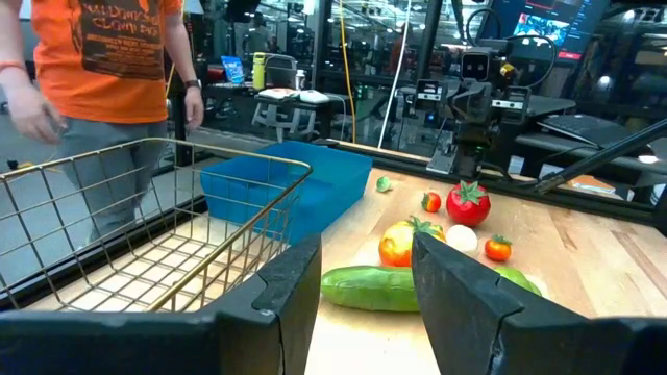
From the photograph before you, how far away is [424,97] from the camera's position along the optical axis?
0.597 meters

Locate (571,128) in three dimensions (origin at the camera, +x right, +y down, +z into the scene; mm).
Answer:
(681, -181, 967)

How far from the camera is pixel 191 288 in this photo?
0.353 meters

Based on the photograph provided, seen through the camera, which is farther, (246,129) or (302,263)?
(246,129)

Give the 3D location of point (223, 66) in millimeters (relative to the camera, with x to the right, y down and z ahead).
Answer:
(-827, -913, 2454)

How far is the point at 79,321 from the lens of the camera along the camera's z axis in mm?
35

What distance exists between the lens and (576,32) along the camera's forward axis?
42.97 inches

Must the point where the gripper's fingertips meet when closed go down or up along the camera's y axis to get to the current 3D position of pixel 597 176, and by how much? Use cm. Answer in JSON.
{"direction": "up", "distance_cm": 5.5}

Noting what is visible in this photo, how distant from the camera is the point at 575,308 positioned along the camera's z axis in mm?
379

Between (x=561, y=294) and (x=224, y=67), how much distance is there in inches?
99.99

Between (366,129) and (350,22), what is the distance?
3.421 ft

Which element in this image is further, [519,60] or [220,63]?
[220,63]

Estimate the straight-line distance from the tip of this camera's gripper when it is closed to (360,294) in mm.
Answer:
237

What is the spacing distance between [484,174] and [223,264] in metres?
0.596

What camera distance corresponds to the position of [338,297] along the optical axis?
1.100 feet

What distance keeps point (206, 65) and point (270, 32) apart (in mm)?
1100

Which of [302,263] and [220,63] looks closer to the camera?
[302,263]

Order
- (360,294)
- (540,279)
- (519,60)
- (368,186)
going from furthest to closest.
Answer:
(519,60), (368,186), (540,279), (360,294)

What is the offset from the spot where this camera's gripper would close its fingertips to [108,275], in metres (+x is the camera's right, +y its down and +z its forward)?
(-0.253, 0.071, 0.247)

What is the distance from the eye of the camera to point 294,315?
2.81 inches

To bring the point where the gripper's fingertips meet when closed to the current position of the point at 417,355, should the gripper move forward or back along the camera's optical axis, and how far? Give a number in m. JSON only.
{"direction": "forward", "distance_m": 0.191}

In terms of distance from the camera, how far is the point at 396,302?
334 millimetres

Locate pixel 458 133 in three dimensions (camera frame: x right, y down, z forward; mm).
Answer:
(246, -116, 683)

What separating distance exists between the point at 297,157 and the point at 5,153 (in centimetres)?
354.8

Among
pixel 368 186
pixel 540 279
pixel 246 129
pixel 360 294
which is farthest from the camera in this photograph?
pixel 246 129

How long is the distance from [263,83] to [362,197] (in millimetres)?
2114

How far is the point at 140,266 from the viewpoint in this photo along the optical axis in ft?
1.241
